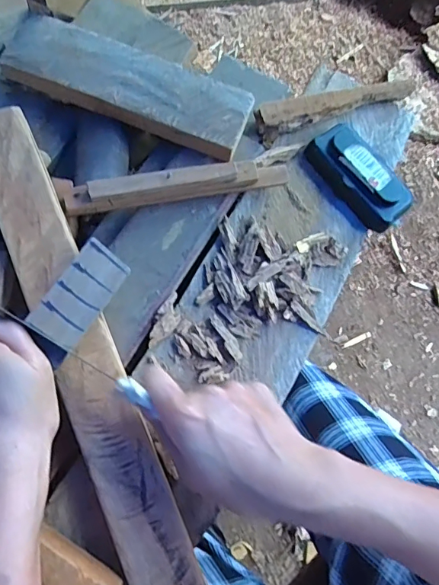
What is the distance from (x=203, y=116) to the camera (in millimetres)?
413

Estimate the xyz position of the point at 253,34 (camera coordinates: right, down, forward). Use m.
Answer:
(0.095, -0.721, 1.284)

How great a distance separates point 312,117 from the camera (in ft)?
1.43

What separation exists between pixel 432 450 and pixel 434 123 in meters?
0.79

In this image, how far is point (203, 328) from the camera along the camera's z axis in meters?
0.39

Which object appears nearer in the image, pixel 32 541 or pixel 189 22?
pixel 32 541

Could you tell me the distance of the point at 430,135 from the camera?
1.17m

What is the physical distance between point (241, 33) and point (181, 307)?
116.2 centimetres

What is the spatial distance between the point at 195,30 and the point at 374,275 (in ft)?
2.76

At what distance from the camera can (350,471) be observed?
0.29m

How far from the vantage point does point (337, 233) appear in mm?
425

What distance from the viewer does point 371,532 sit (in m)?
0.27

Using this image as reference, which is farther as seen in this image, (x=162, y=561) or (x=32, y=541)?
(x=162, y=561)

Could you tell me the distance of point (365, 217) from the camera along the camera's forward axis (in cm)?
42.4

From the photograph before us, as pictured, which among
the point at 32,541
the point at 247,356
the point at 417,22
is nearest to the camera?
the point at 32,541

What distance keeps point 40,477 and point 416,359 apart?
973 mm

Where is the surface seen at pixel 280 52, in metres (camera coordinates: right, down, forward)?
(0.167, -0.663, 1.269)

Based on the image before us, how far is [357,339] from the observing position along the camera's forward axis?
42.32 inches

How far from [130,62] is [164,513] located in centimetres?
38.4

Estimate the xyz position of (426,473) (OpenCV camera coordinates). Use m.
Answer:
(0.203, 0.177, 0.450)

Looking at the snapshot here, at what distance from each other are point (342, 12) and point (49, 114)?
1.17 meters

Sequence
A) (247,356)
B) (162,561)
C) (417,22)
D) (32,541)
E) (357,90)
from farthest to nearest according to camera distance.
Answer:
(417,22)
(357,90)
(247,356)
(162,561)
(32,541)

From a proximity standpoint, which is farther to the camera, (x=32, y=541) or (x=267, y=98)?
(x=267, y=98)
